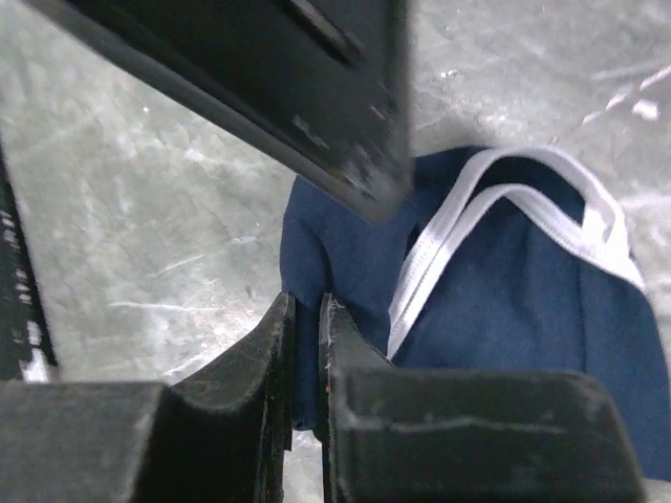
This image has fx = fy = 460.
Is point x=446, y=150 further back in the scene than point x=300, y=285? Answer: Yes
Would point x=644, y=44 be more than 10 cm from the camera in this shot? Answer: Yes
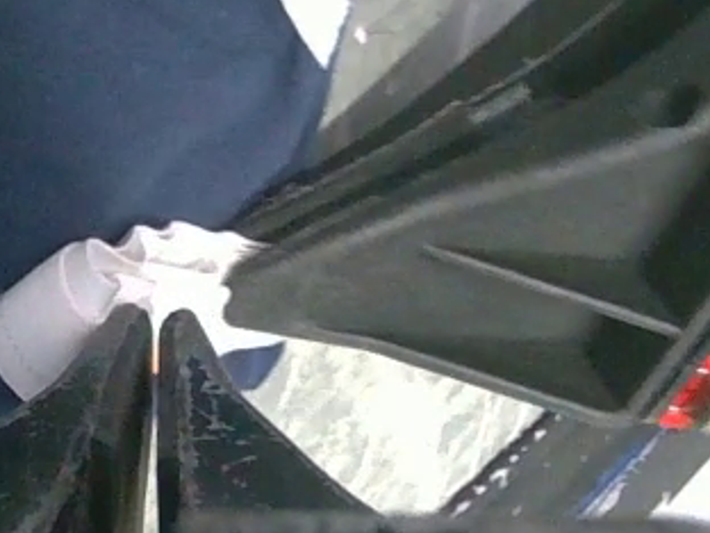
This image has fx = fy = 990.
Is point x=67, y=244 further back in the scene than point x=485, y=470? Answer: No
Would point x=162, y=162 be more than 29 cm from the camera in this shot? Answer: No
